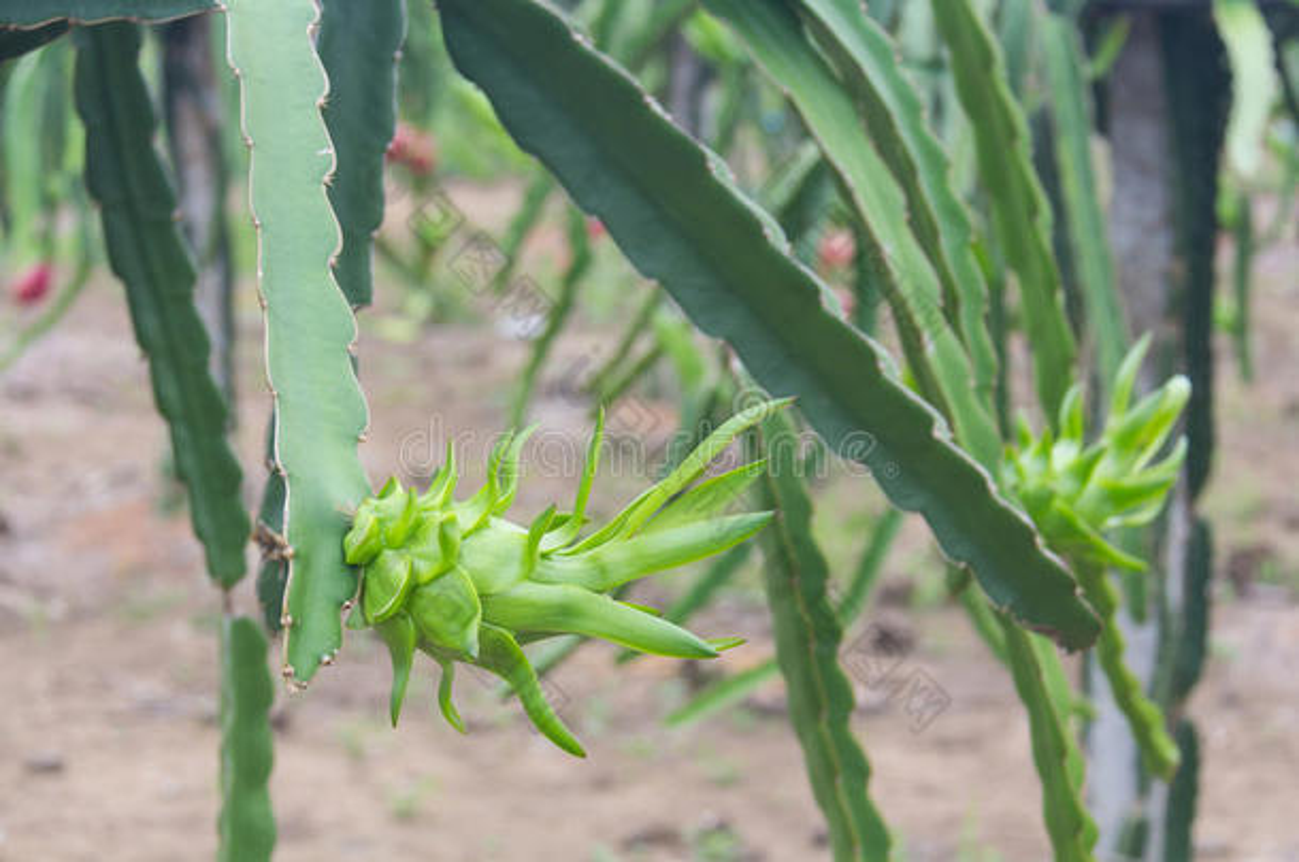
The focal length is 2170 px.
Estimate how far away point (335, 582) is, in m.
0.666
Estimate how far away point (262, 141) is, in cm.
71.4
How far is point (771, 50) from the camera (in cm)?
94.5
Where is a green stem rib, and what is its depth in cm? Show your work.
Position in the image: (158, 284)
Opposite edges: (94, 28), (231, 586)
Span in the image = √((231 - 94)² + (586 - 28)²) = 575 px
True span ≈ 26.0 cm
Distance = focal length · true span / span in the image = 2170 · 26.0 / 575 = 98.1 cm
